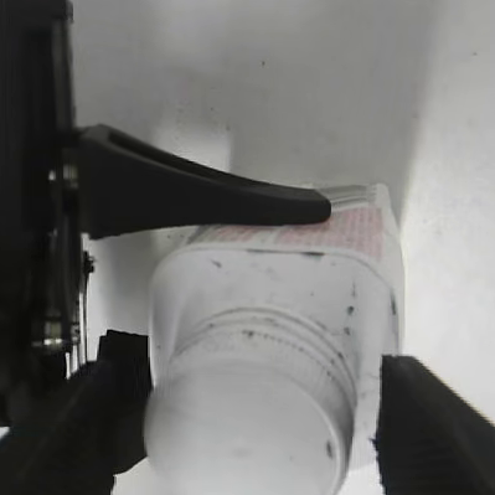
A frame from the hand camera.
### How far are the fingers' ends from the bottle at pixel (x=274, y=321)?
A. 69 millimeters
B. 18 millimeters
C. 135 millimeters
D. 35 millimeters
B.

